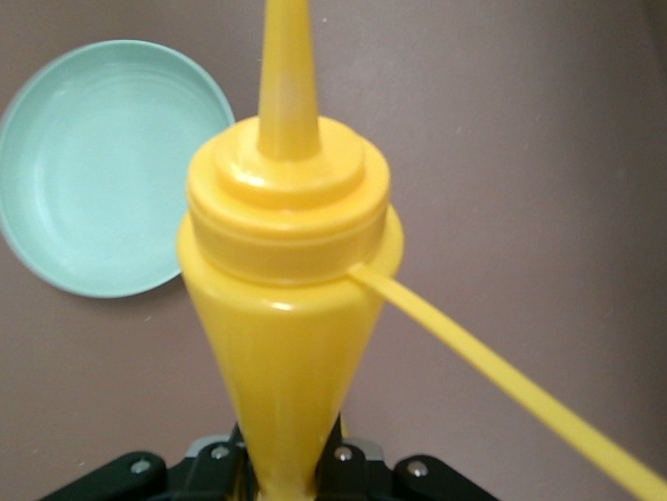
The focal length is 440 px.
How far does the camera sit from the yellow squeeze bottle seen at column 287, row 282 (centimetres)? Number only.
6.9
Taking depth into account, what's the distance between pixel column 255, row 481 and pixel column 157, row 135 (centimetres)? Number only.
30.1
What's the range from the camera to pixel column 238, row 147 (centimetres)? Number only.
7.1
